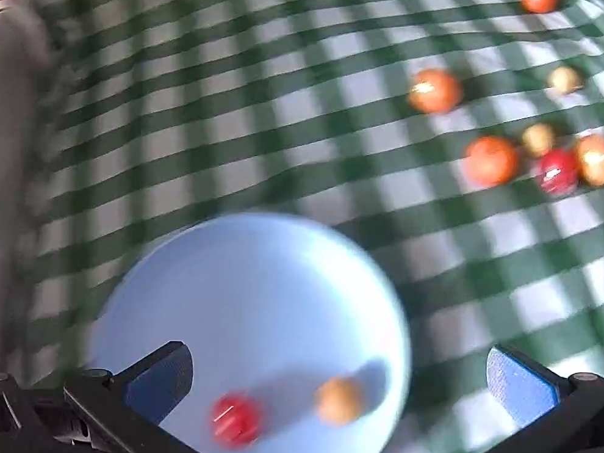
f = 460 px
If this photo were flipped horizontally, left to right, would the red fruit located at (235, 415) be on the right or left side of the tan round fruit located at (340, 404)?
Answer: right
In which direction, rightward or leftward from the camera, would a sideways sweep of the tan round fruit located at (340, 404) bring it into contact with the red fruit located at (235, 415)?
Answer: leftward
